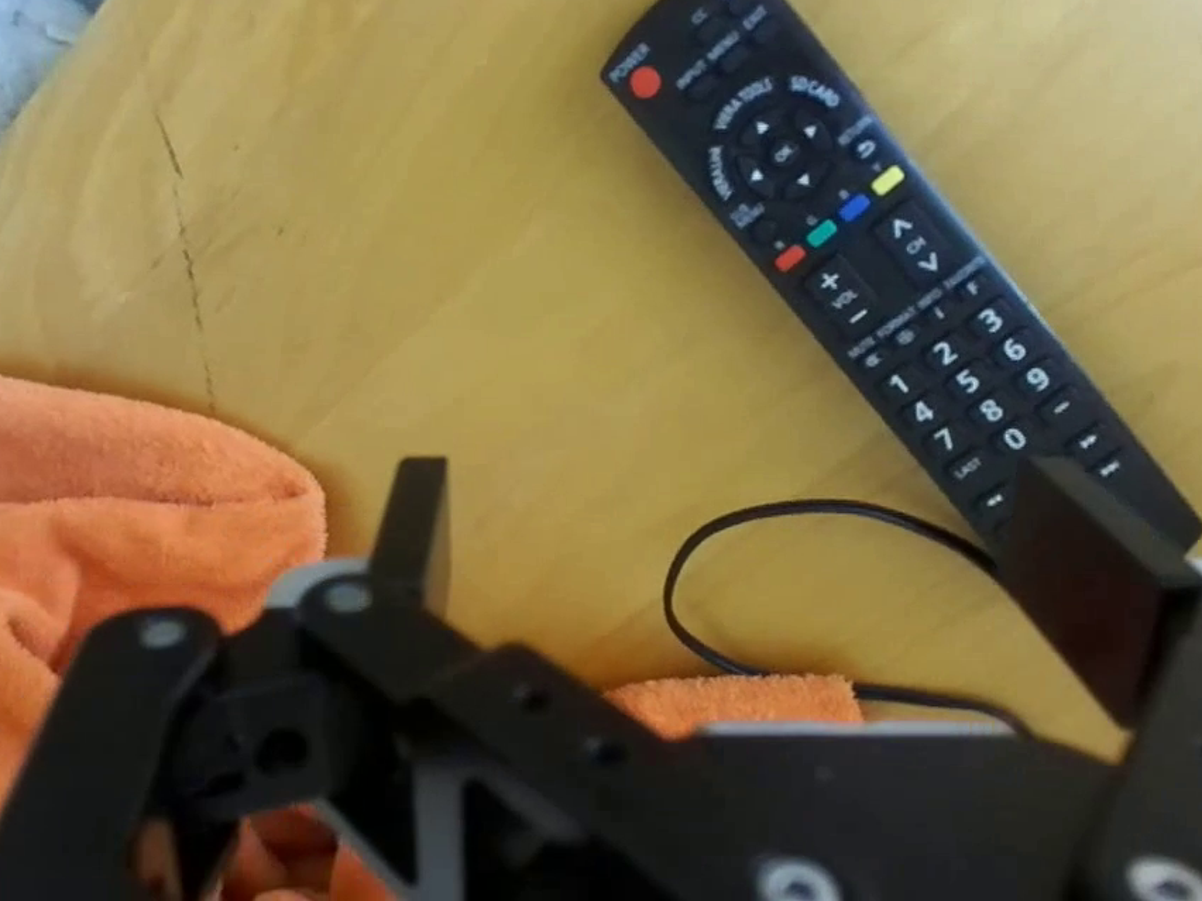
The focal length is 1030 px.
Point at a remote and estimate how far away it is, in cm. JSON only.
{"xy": [724, 78], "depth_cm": 27.7}
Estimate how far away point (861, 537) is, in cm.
33.3
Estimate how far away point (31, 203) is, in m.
0.361
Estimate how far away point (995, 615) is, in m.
0.331
